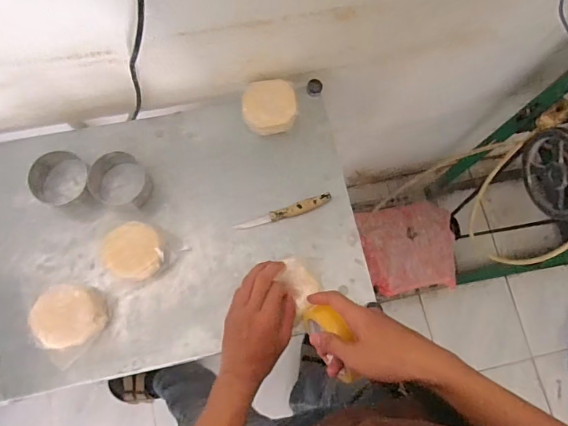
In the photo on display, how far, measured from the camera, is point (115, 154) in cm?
63.4

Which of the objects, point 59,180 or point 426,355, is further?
point 59,180

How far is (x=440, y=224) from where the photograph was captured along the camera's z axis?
3.870 ft

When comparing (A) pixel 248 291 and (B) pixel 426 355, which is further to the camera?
(A) pixel 248 291

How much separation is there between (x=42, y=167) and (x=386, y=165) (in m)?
0.942

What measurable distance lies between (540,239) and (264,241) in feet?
4.258

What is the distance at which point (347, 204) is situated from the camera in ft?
2.158

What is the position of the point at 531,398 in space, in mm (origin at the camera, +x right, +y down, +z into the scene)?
(776, 582, 1327)

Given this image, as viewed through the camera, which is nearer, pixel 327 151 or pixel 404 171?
pixel 327 151

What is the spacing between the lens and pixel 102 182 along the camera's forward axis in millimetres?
661

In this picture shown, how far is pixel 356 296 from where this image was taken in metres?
0.624

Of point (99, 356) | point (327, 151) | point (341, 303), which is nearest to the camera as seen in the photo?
point (341, 303)

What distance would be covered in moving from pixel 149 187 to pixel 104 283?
158 millimetres

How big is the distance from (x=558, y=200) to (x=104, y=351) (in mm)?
810

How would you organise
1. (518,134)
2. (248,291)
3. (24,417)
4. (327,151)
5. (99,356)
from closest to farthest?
(248,291)
(99,356)
(327,151)
(518,134)
(24,417)

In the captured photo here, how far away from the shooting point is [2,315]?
0.613 metres

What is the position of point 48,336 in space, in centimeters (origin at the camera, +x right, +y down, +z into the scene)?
(-30.6, 16.0, 54.8)

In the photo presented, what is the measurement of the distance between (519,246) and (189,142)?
128.8 centimetres

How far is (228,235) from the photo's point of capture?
65.0 cm

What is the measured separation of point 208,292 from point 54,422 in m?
0.899

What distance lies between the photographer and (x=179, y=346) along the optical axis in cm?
60.4

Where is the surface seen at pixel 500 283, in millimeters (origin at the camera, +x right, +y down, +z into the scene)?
(691, 226, 1348)

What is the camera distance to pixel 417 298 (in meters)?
1.395
